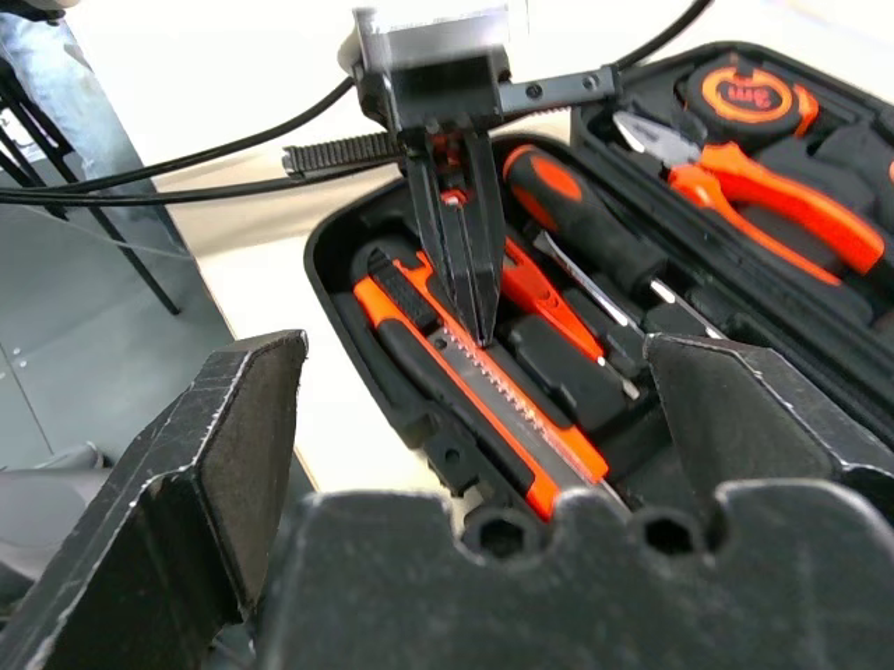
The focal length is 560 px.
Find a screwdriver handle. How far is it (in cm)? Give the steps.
Location: (553, 191)
Edge pixels: (560, 238), (599, 198)
Span in the image = √((599 − 560)² + (238 − 198)²) = 56 px
Actual span ≈ 2.4 cm
Distance from the camera = focal length × actual span ÷ span in the image = 560 × 2.4 ÷ 56 = 24.0 cm
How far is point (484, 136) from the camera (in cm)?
19.5
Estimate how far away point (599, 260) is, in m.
0.232
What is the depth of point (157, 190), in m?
0.295
